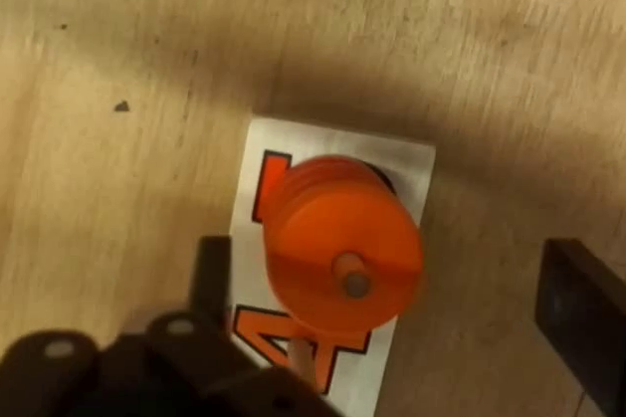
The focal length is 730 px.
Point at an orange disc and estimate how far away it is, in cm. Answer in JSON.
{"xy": [342, 235], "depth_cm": 17.1}
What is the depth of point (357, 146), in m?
0.215
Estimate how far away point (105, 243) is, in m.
0.222
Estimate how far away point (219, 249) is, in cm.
15.0
